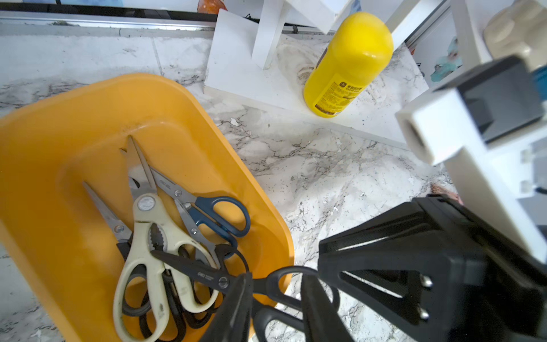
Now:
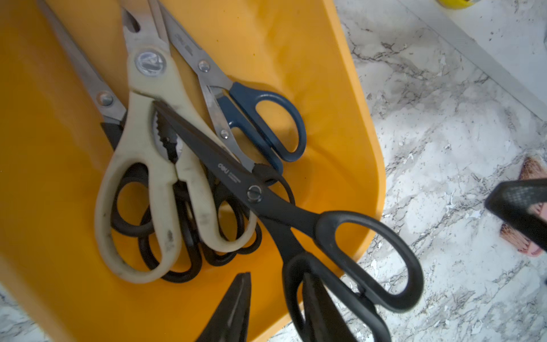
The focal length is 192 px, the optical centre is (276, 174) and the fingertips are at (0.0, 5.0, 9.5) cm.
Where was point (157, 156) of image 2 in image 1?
[152, 258]
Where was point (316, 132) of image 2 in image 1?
[254, 214]
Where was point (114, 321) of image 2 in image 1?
out of view
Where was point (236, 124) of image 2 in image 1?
[201, 221]
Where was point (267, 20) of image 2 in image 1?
[211, 159]
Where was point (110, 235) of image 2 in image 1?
[122, 317]
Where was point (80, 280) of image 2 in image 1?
out of view
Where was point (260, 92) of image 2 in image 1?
[215, 198]
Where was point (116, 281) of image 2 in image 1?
out of view
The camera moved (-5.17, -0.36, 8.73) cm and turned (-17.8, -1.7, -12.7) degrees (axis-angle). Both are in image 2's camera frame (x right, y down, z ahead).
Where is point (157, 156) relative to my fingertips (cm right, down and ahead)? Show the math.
In image 1: (152, 258)
Lens distortion: small, but non-square pixels can throw off triangulation
Depth by eye ≈ 9.9 cm
Right of the camera = (x - centre x) * depth / focal length = (157 - 276) * 9.9 / 192 = -6.1 cm
Down from the camera = (y - centre y) * depth / focal length = (156 - 174) * 9.9 / 192 = -0.9 cm
From the fingertips = (right, down, depth) - fingertips = (-6.1, -0.9, 9.9) - (0.0, 5.0, 9.5) = (-6.1, -5.9, 0.4) cm
Between the fingers? no
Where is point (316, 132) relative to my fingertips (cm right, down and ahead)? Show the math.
In image 1: (254, 214)
Lens distortion: small
Without the rotation = (254, 214) rotated by (17.8, 1.7, 12.7) degrees = (258, 149)
Disparity in x = 258 - 316 = -58 px
Pixels from centre = 258 - 276 = -18 px
Depth = (focal length * move right - pixels from centre * move ahead) / disparity = (192 * (-5.17) - (-18) * 8.73) / (-58) = (-992.64 - (-157.14)) / (-58) = -835.5 / (-58) = 14.4 cm
Right of the camera ≈ 3.0 cm
Down from the camera ≈ -2.9 cm
From the fingertips = (right, down, depth) - fingertips = (3.0, -2.9, 14.4) - (0.0, 5.0, 9.5) = (3.0, -7.9, 4.9) cm
Between the fingers? no
